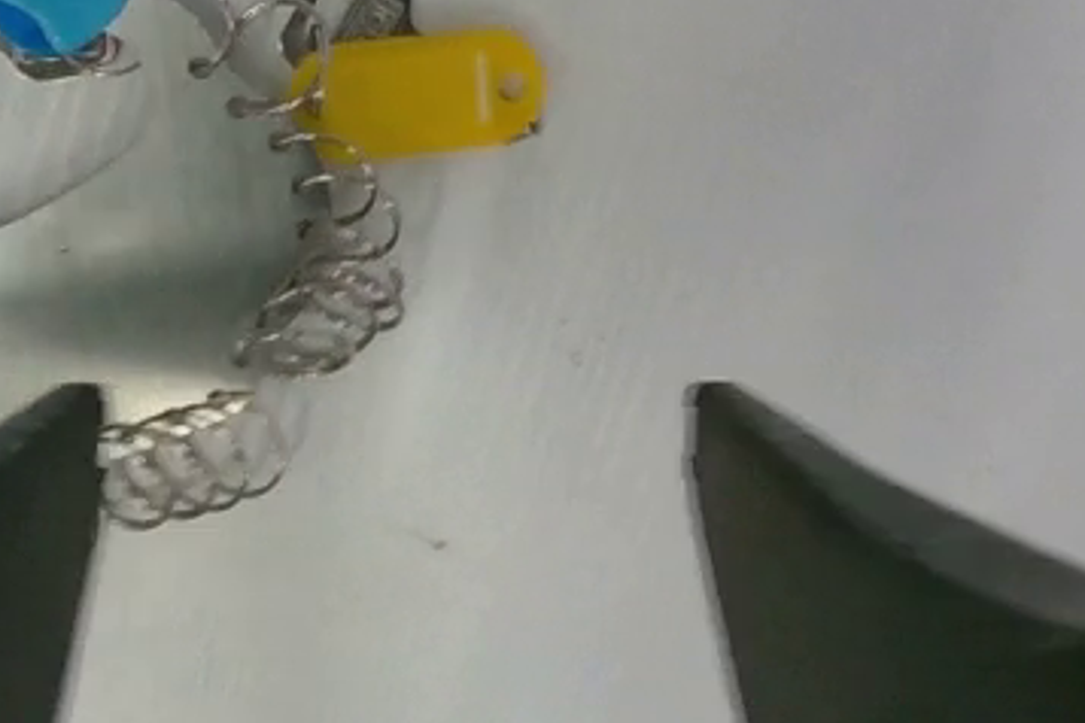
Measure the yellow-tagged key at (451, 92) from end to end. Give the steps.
Actual size ~ 4.2 cm
Endpoints: (325, 102), (543, 86)
Size in the image = sqrt((543 - 325)**2 + (102 - 86)**2) = 219 px
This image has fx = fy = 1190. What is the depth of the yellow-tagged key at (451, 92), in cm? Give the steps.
Depth = focal length * actual size / size in the image = 1190 * 4.2 / 219 = 22.8 cm
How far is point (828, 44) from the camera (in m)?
0.24
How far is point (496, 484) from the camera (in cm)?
25.4
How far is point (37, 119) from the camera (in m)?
0.22
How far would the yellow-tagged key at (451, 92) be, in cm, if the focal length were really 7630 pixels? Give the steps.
Depth = focal length * actual size / size in the image = 7630 * 4.2 / 219 = 146.3 cm
